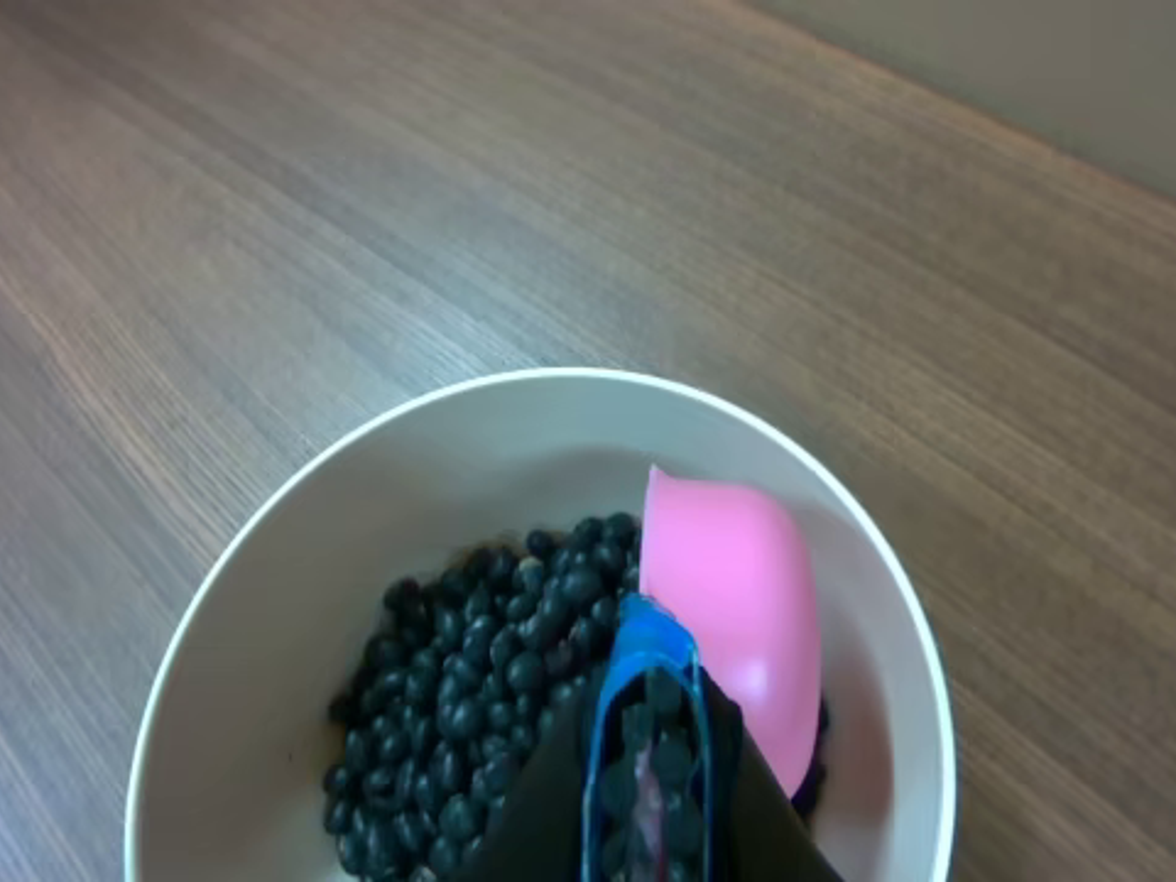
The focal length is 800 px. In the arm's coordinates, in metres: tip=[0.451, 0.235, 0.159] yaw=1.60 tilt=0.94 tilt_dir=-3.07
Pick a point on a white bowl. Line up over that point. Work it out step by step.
White bowl: at (525, 449)
Going straight down, the gripper lands at: (649, 731)
Gap right in the image ≈ -0.040 m
Gap up in the image ≈ 0.087 m
Image right, in the arm's axes = (cos(yaw), sin(yaw)) = (cos(1.60), sin(1.60)) = (-0.029, 1.000)
Image up, in the arm's axes = (-sin(yaw), cos(yaw)) = (-1.000, -0.029)
Move = gap right × image right + gap up × image up = -0.040 × (-0.029, 1.000) + 0.087 × (-1.000, -0.029) = (-0.086, -0.043) m
Target = tip + move = (0.451, 0.235) + (-0.086, -0.043) = (0.365, 0.192) m
Distance to move = √((-0.086)² + (-0.043)²) = 0.096 m
Lined up before moving (within 0.02 m)? 0.096 ≥ 0.02, so no
